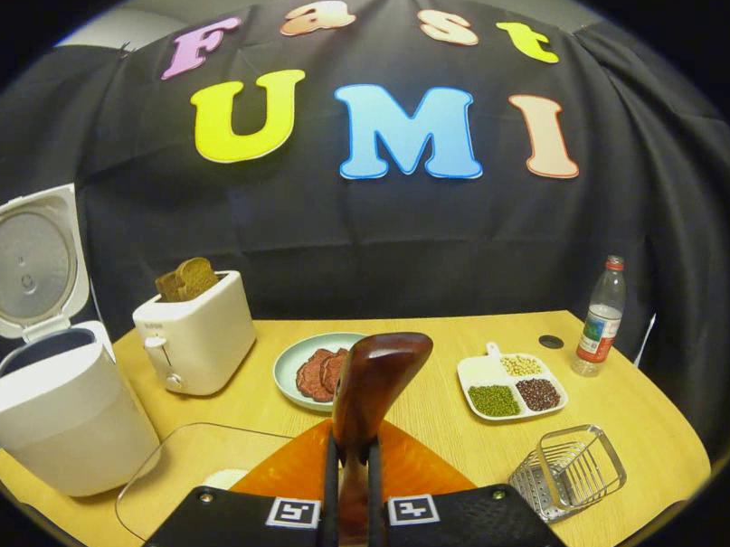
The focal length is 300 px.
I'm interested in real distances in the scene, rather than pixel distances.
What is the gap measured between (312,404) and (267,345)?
24.1 centimetres

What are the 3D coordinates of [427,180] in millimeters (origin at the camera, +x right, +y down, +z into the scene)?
(150, -255, 657)

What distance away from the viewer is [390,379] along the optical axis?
8.6 cm

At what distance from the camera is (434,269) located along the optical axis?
0.710m

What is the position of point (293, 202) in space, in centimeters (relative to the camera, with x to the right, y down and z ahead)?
(-17.1, -20.0, 67.6)

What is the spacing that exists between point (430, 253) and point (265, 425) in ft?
1.821

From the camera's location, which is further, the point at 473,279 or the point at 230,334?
the point at 473,279

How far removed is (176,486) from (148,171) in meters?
0.848

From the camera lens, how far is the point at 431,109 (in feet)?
2.014

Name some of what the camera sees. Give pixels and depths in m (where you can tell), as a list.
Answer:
- light wooden bench [638, 419]
- pale plate [292, 365]: 0.461 m
- water bottle [602, 316]
- white toaster [195, 334]: 0.355 m

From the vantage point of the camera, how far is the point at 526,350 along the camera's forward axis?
46.6cm

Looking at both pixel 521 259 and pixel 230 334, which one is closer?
pixel 230 334

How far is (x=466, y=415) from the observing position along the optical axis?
0.330 metres

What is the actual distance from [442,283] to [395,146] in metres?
0.403

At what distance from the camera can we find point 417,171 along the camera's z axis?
2.146 ft

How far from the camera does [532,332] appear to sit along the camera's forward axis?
535 millimetres

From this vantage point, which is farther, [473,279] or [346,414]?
[473,279]

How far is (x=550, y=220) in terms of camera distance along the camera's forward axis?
0.655m
